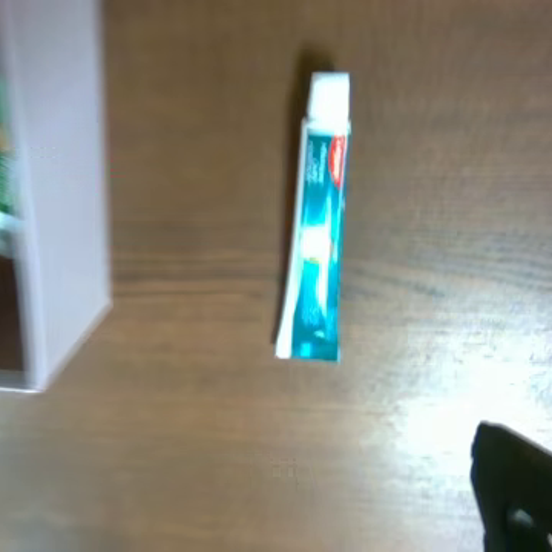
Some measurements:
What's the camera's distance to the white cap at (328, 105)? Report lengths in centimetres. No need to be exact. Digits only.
22
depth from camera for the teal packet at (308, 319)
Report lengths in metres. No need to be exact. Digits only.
0.26
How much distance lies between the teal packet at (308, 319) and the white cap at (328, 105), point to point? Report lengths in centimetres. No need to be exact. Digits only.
11
